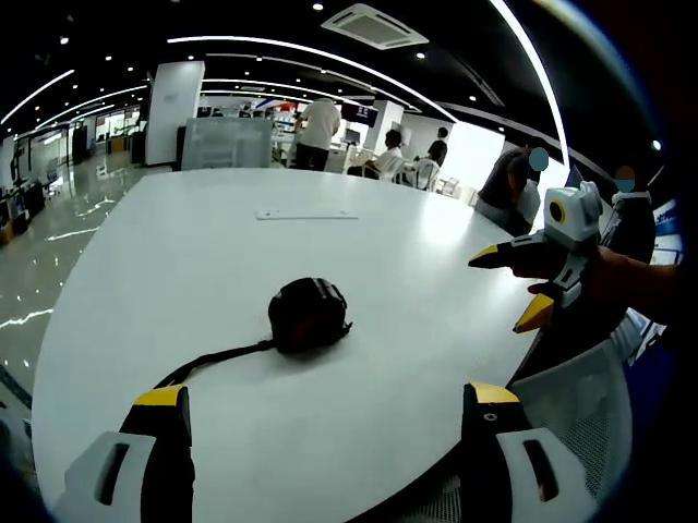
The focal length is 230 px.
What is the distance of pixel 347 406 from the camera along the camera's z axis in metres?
0.222

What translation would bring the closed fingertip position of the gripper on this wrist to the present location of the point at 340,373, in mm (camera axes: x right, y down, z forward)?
(1, 57, 141)

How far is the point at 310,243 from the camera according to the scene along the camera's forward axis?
48.6cm

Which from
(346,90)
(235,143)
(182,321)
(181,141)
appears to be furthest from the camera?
(346,90)

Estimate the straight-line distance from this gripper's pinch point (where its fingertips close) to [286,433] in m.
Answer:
0.128

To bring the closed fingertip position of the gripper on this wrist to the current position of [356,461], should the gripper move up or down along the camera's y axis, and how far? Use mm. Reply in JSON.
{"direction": "down", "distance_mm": 122}

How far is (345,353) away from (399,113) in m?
7.199

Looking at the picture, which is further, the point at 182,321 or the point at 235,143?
the point at 235,143

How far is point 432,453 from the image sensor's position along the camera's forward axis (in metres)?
0.184

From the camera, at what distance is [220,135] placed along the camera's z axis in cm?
86.7

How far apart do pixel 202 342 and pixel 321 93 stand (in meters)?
7.806

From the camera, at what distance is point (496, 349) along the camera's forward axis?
1.133 feet

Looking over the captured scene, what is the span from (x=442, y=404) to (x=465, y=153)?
251.49 inches

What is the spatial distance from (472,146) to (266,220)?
20.533 ft

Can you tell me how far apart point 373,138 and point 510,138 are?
3.696 metres

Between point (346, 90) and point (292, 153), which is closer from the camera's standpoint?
point (292, 153)

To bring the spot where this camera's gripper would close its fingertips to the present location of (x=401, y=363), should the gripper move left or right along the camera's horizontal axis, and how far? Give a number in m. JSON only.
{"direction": "right", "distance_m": 0.084}

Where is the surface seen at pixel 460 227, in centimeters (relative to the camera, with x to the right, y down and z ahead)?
(59.5, -23.2, 98.4)

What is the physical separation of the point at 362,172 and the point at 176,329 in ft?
12.189

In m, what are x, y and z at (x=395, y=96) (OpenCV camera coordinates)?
(1.612, -4.916, 4.825)

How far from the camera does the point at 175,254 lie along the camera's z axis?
0.348m

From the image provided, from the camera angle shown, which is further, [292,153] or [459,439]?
[292,153]

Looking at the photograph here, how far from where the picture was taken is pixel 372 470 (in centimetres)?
16.5

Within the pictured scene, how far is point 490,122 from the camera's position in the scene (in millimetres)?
3955

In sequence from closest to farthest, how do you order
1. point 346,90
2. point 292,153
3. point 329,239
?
point 329,239
point 292,153
point 346,90

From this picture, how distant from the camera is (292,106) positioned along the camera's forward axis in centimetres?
569.0

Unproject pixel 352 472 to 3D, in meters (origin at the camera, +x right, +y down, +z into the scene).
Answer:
(0.015, 0.188, 0.162)
